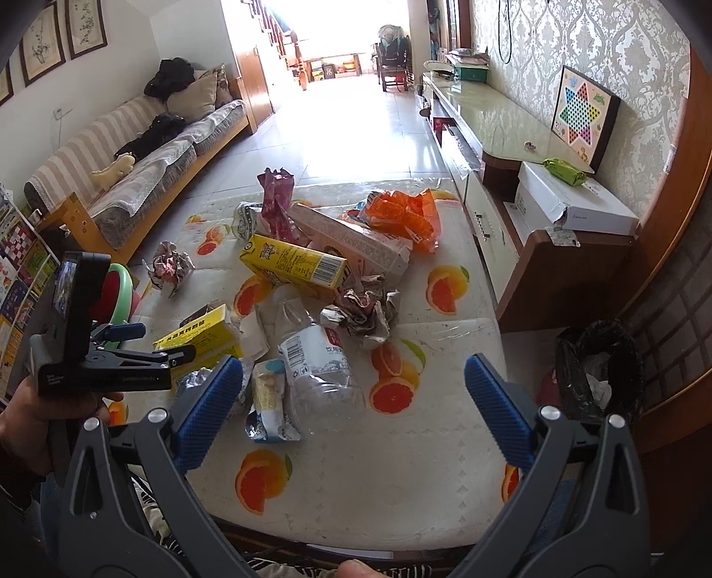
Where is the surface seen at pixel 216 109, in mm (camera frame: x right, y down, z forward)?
(-1122, -1384, 1711)

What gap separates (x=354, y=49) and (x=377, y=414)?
512.2 centimetres

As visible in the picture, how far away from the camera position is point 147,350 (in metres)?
0.300

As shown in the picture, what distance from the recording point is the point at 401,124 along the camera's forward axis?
1.834 meters

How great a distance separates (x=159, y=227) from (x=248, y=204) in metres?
1.406

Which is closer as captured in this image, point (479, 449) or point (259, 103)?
point (479, 449)

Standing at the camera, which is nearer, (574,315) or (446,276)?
(446,276)

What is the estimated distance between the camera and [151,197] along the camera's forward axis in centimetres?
107.8

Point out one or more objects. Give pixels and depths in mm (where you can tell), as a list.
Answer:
- small snack packet (267,409): 213 mm
- long pink box (352,239): 313 mm
- orange wrapper (400,213): 331 mm
- black-lined waste basket (596,368)

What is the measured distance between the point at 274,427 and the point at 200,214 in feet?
1.554

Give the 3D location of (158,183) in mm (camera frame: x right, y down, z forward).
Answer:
(-1034, -504, 1110)

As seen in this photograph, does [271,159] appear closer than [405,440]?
No

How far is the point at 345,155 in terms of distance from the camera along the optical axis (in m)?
1.550

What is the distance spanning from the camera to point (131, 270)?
3.700 ft

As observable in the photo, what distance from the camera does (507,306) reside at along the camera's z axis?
0.606 meters

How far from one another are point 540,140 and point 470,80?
1046mm

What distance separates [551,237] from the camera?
435 mm

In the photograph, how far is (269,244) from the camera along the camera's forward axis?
1.001ft
